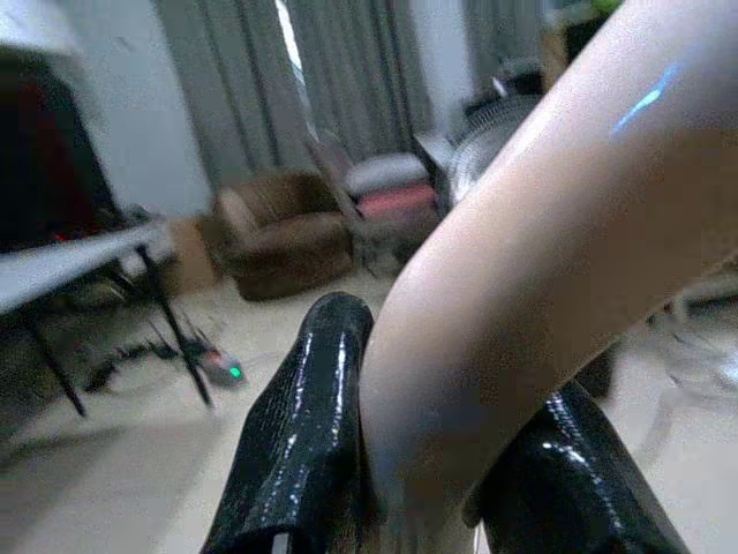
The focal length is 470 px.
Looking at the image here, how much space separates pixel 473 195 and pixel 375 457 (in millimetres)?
37

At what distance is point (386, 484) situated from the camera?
62 mm

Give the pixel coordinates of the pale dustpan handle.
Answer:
[519,278]

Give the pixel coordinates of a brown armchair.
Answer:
[281, 231]

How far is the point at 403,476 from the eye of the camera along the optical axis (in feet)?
0.199

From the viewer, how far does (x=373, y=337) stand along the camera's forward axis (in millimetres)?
66

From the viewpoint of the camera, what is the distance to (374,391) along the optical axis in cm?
6.2

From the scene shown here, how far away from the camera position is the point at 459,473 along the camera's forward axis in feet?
0.199

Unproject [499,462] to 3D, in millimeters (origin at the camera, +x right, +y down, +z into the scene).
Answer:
(18, 25, 62)

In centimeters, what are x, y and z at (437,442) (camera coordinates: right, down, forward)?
(0.9, 2.1, 5.9)

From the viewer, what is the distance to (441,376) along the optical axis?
57 millimetres

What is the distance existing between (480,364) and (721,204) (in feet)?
0.118

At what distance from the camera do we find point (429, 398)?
0.189 ft

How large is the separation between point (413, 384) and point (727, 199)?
0.045 meters

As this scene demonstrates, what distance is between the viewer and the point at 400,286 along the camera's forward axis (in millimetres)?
66
